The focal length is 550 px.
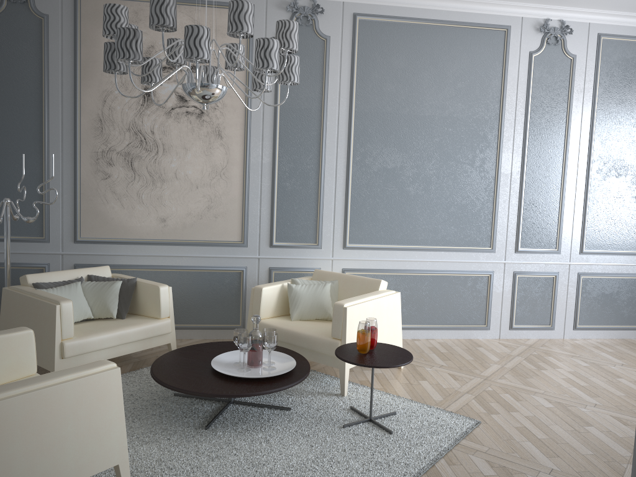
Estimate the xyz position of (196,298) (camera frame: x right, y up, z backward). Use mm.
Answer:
(-950, -544, -4308)

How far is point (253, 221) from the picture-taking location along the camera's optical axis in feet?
14.1

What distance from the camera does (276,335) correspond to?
9.99 feet

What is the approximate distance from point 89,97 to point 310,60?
1672mm

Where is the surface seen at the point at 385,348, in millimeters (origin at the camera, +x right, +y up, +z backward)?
(369, -656, -3013)

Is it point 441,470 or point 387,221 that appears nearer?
point 441,470

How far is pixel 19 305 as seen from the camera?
331 centimetres

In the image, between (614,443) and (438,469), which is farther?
(614,443)

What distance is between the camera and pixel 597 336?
481cm

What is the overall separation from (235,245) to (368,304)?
4.32 ft

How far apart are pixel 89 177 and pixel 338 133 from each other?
192cm

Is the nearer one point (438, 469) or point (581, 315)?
point (438, 469)

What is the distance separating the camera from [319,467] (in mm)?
2467

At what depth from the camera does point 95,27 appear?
4020 mm

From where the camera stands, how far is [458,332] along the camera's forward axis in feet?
15.2

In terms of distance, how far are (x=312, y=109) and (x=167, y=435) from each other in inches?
102

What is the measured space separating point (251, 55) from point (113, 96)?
107cm

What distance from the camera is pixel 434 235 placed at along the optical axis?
4.52 meters

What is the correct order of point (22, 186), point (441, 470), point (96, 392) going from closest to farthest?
1. point (96, 392)
2. point (441, 470)
3. point (22, 186)

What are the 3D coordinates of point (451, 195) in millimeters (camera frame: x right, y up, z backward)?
(1096, 275, -4509)

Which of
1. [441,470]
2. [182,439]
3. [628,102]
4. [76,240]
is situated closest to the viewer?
[441,470]

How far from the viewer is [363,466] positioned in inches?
97.8

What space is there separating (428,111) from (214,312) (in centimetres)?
234
